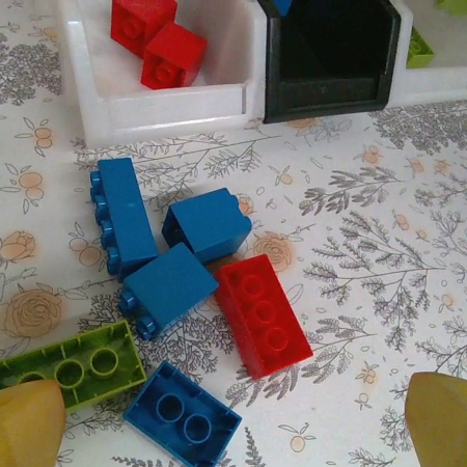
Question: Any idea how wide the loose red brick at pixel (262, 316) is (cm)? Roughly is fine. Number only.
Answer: 4

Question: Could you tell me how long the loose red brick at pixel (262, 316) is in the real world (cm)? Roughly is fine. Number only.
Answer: 6

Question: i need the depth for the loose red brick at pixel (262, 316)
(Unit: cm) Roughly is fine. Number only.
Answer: 23

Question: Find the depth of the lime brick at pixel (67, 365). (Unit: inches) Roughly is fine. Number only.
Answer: 7

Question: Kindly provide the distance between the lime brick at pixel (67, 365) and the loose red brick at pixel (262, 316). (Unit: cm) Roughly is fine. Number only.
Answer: 10

